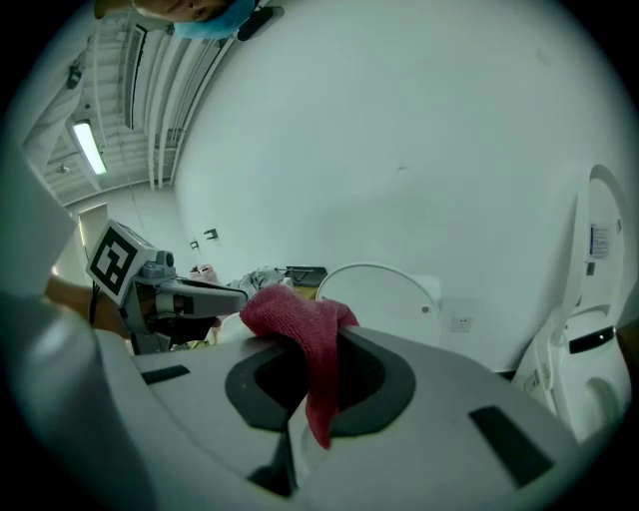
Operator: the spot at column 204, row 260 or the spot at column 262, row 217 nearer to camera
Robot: The spot at column 262, row 217.
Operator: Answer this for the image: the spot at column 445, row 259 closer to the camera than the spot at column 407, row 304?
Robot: No.
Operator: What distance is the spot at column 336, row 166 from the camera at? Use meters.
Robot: 0.542 meters.
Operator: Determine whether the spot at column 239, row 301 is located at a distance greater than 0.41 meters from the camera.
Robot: No.
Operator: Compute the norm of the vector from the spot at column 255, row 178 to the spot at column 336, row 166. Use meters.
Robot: 0.555 meters.
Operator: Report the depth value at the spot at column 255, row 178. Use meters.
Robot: 0.818 meters.
